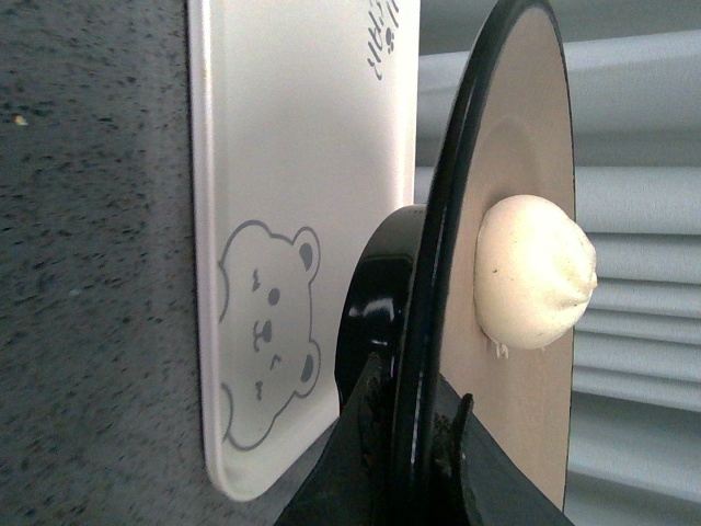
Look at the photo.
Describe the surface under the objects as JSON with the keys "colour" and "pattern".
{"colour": "dark grey", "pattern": "speckled"}

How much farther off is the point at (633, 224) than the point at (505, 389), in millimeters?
170 mm

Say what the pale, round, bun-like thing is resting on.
a round tan dish with a black rim

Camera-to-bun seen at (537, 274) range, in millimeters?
139 mm

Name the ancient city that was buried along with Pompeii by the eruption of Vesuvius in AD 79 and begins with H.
Herculaneum

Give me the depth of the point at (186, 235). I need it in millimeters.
165 mm

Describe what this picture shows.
A black gripper is at a black-rimmed round dish holding a pale bun-like item, beside a white tray with a cartoon bear on a speckled dark surface, with grey folds or ridges in the background.

